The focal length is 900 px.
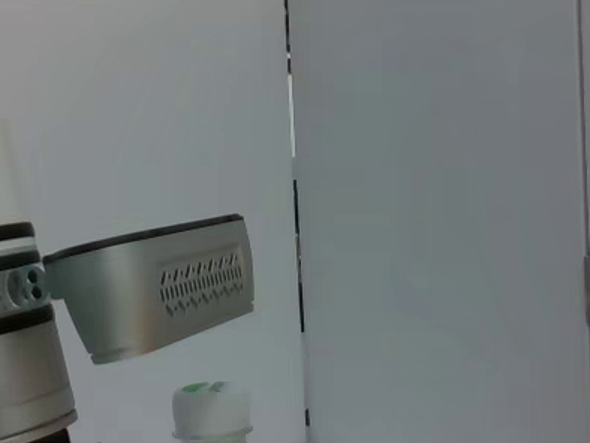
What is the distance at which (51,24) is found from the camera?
2.811 feet

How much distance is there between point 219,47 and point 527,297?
1.419 feet

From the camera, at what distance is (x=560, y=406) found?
65.0cm

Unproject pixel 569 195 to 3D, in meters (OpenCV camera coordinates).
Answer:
(0.190, -0.018, 0.631)

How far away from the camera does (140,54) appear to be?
0.897 metres

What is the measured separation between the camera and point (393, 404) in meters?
0.836

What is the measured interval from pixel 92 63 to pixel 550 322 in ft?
1.612

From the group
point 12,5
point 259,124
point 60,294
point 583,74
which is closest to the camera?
point 60,294

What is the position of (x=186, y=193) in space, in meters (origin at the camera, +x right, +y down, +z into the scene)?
(-0.110, -0.028, 0.917)

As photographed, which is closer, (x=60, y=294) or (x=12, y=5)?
(x=60, y=294)

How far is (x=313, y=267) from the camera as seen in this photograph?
950 mm

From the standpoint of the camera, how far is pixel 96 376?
2.868 feet

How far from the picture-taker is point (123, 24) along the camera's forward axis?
88.9cm

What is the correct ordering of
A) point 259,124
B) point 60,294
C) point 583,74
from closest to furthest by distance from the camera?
1. point 60,294
2. point 583,74
3. point 259,124

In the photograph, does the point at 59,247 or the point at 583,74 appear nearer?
the point at 583,74

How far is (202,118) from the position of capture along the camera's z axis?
92.7 centimetres

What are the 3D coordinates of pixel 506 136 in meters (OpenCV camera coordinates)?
(0.159, -0.064, 0.685)

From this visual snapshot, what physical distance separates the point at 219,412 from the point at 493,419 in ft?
1.312

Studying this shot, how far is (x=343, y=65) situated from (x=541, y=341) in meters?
0.349

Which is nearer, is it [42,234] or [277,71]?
[42,234]

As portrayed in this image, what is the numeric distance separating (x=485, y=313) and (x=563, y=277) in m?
0.091

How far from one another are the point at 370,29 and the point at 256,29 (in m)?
0.165

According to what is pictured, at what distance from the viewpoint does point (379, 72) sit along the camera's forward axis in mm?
827
